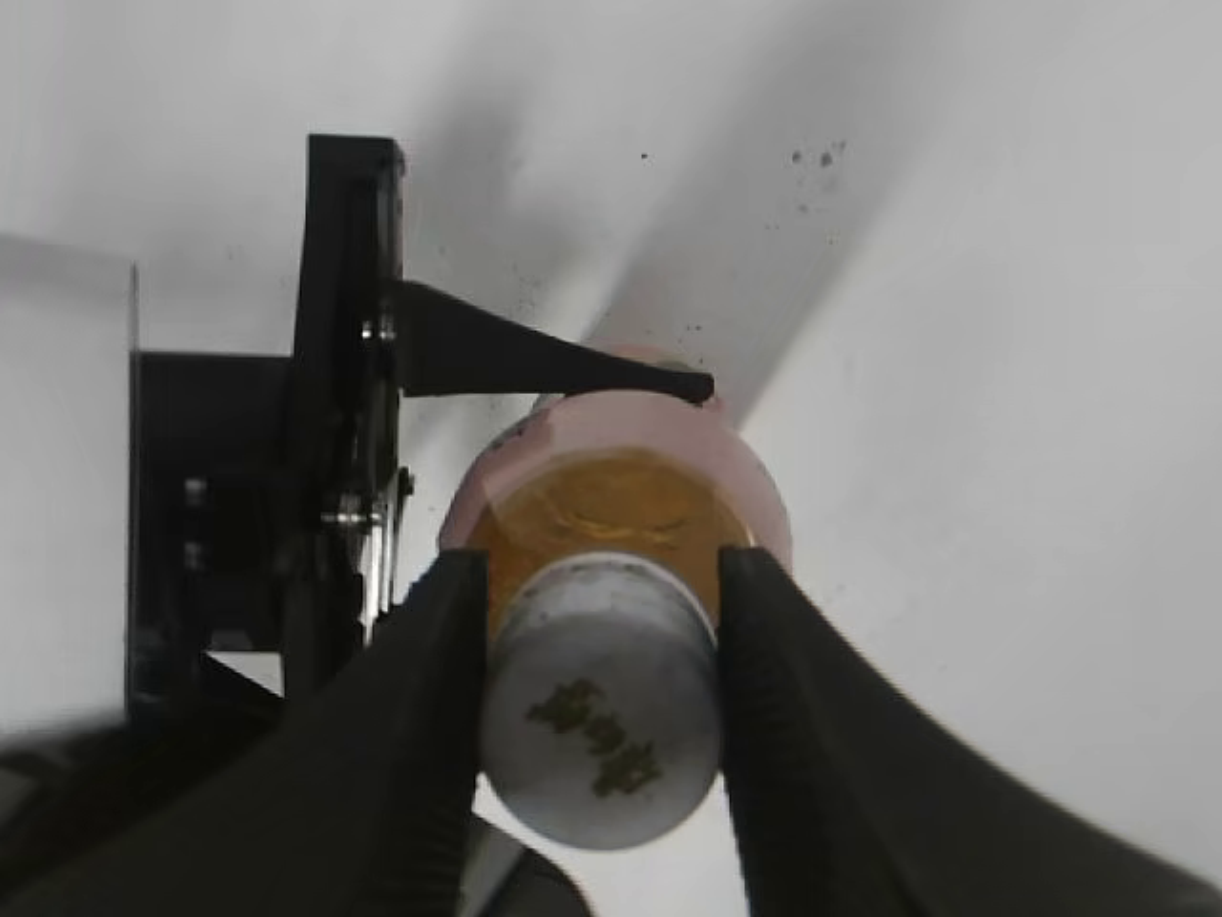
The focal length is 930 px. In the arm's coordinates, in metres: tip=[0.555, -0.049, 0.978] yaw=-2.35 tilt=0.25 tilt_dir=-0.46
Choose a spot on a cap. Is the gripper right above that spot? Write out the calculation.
Cap: pixel (598, 703)
Spot straight below the gripper: (607, 619)
Offset right in the picture ~ 0.000 m
Offset up in the picture ~ -0.004 m
Picture right, in the arm's axes = (cos(yaw), sin(yaw)) = (cos(-2.35), sin(-2.35)) = (-0.703, -0.711)
Picture up, in the arm's axes = (-sin(yaw), cos(yaw)) = (0.711, -0.703)
Move = offset right * picture right + offset up * picture up = 0.000 * (-0.703, -0.711) + (-0.004) * (0.711, -0.703) = (-0.003, 0.003) m
Target = tip + move = (0.555, -0.049) + (-0.003, 0.003) = (0.552, -0.046) m
Length of the move = sqrt((-0.003)**2 + 0.003**2) = 0.004 m
Lined up (within 0.02 m)? 0.004 < 0.02, so yes
